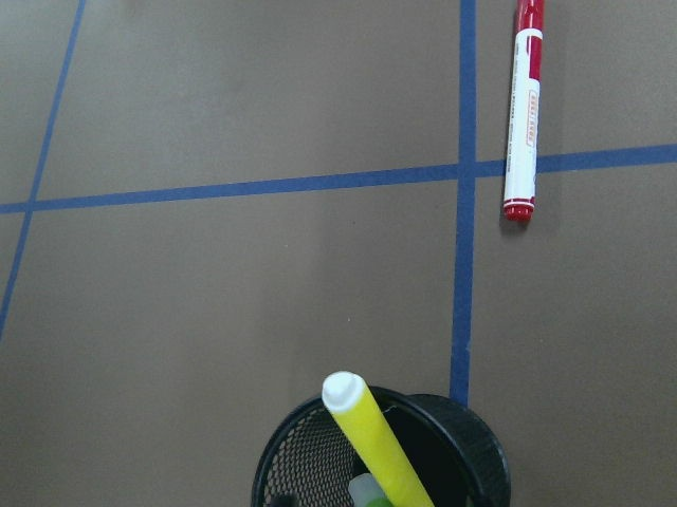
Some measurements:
Estimate the camera's range to pixel <437, 118>. (in cm) Spell it out.
thirty-one centimetres
What's the distance from my viewpoint to pixel <105, 180> in cm? Spell it out.
forty-two centimetres
depth of pixel <165, 116>
(in cm) Spell it out.
forty-one centimetres
How far away from the viewer does pixel <619, 425> sit in cm? Spell it out.
twenty-three centimetres
Which is closer to where the photo was taken from, pixel <642, 138> or pixel <231, 274>?
pixel <642, 138>
What's the range from the camera to pixel <334, 269> in cm? Spell it out.
thirty-one centimetres
How far from pixel <642, 138> is pixel <165, 116> in cm? Spell it out.
thirty-five centimetres
